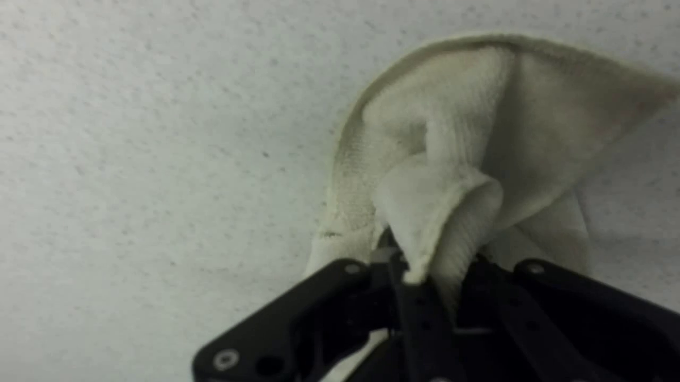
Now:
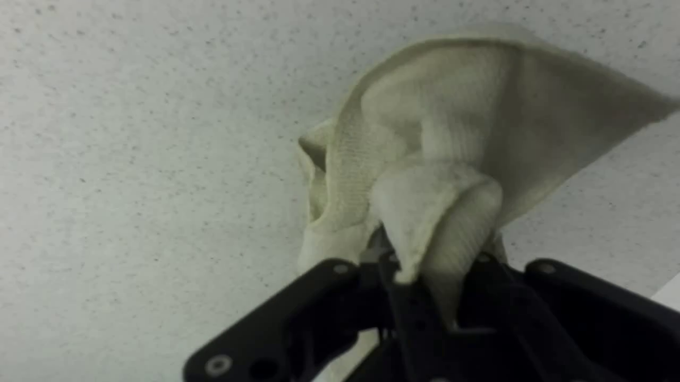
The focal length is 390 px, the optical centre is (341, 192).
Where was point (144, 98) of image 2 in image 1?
[376, 40]
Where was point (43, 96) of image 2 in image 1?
[247, 37]
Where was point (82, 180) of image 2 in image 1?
[265, 155]
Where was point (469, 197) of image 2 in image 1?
moved
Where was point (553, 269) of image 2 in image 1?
on the gripper
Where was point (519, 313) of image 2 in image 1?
on the gripper
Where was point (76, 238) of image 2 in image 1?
[239, 230]
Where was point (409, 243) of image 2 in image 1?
moved
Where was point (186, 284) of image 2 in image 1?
hidden
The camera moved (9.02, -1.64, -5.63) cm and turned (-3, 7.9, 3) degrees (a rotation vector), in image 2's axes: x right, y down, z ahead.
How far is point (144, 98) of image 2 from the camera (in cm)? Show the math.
Same point in image 1: (376, 40)
Lens distortion: small
Corrected for the turn = (376, 40) rotated by (3, -7.9, -3) degrees = (314, 16)
Disparity in x = 314 - 144 = 170 px
Pixels from centre = 314 - 341 = -27 px
Depth = (focal length · move right - pixels from centre · move ahead) / disparity = (390 · 9.02 - (-27) · (-5.63)) / 170 = (3517.8 - 152.01) / 170 = 3365.79 / 170 = 19.8 cm
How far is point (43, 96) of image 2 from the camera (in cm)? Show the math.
Same point in image 1: (247, 37)
Lens distortion: small
Corrected for the turn = (247, 37) rotated by (3, -7.9, -3) degrees = (176, 12)
Disparity in x = 176 - 43 = 133 px
Pixels from centre = 176 - 341 = -165 px
Depth = (focal length · move right - pixels from centre · move ahead) / disparity = (390 · 9.02 - (-165) · (-5.63)) / 133 = (3517.8 - 928.95) / 133 = 2588.85 / 133 = 19.5 cm
